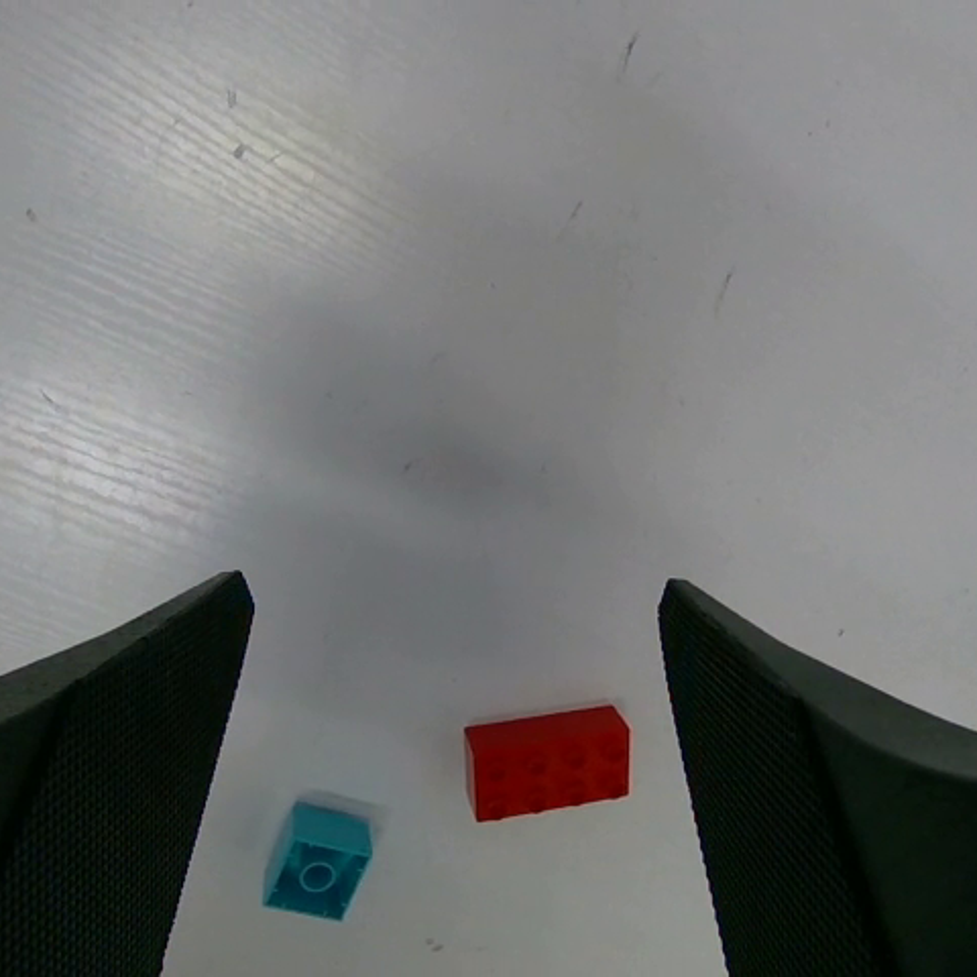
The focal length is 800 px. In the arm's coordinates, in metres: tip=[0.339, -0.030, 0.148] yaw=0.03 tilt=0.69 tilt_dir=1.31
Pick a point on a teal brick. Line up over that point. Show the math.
Teal brick: pixel (320, 857)
Going straight down, the gripper lands at: (379, 458)
Error right in the picture ≈ -0.026 m
Error up in the picture ≈ -0.148 m
Picture right, in the arm's axes = (cos(yaw), sin(yaw)) = (cos(0.03), sin(0.03)) = (1.000, 0.030)
Picture up, in the arm's axes = (-sin(yaw), cos(yaw)) = (-0.030, 1.000)
Move = error right × picture right + error up × picture up = -0.026 × (1.000, 0.030) + (-0.148) × (-0.030, 1.000) = (-0.022, -0.149) m
Goal = tip + move = (0.339, -0.030) + (-0.022, -0.149) = (0.317, -0.179) m
Distance to move = √((-0.022)² + (-0.149)²) = 0.151 m
Already lined up (within 0.02 m)? 0.151 ≥ 0.02, so no
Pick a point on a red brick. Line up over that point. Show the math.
Red brick: pixel (546, 762)
Going straight down, the gripper lands at: (379, 458)
Error right in the picture ≈ 0.060 m
Error up in the picture ≈ -0.119 m
Picture right, in the arm's axes = (cos(yaw), sin(yaw)) = (cos(0.03), sin(0.03)) = (1.000, 0.030)
Picture up, in the arm's axes = (-sin(yaw), cos(yaw)) = (-0.030, 1.000)
Move = error right × picture right + error up × picture up = 0.060 × (1.000, 0.030) + (-0.119) × (-0.030, 1.000) = (0.064, -0.117) m
Goal = tip + move = (0.339, -0.030) + (0.064, -0.117) = (0.403, -0.147) m
Distance to move = √(0.064² + (-0.117)²) = 0.133 m
Already lined up (within 0.02 m)? 0.133 ≥ 0.02, so no
